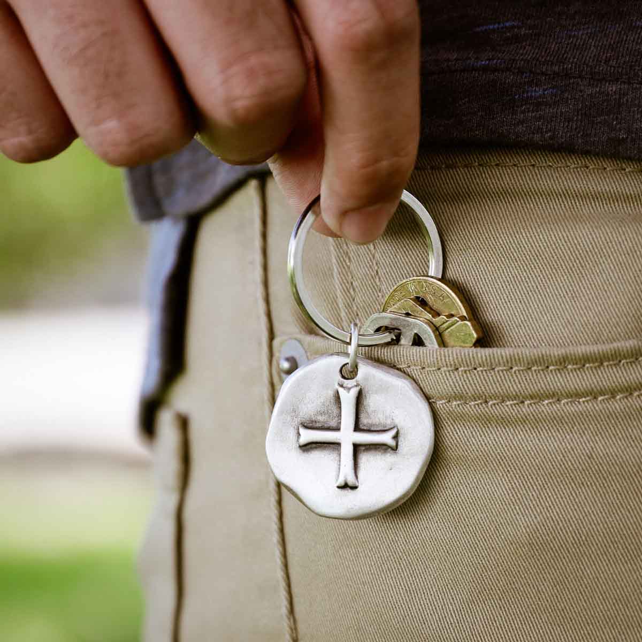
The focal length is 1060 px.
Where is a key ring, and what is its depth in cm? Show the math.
Pixel: (305, 295)
Edge pixels: (294, 296), (437, 233)
Apparent span = sqrt((437 - 294)**2 + (296 - 233)**2) = 156 px
Physical span ~ 3.3 cm
Depth = focal length * physical span / apparent span = 1060 * 3.3 / 156 = 22.4 cm
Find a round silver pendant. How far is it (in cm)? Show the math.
Pixel: (349, 437)
Edge pixels: (269, 422), (431, 452)
Apparent span = sqrt((431 - 269)**2 + (452 - 422)**2) = 165 px
Physical span ~ 3.4 cm
Depth = focal length * physical span / apparent span = 1060 * 3.4 / 165 = 21.8 cm
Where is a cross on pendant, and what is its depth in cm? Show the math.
Pixel: (347, 436)
Edge pixels: (347, 388), (349, 487)
Apparent span = sqrt((349 - 347)**2 + (487 - 388)**2) = 99 px
Physical span ~ 2.0 cm
Depth = focal length * physical span / apparent span = 1060 * 2.0 / 99 = 21.4 cm
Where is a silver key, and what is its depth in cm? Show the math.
Pixel: (405, 328)
Edge pixels: (368, 319), (440, 338)
Apparent span = sqrt((440 - 368)**2 + (338 - 319)**2) = 74 px
Physical span ~ 1.5 cm
Depth = focal length * physical span / apparent span = 1060 * 1.5 / 74 = 21.5 cm
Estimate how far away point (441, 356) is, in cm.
20.9
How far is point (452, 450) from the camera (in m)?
0.21
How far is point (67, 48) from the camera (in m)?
0.18
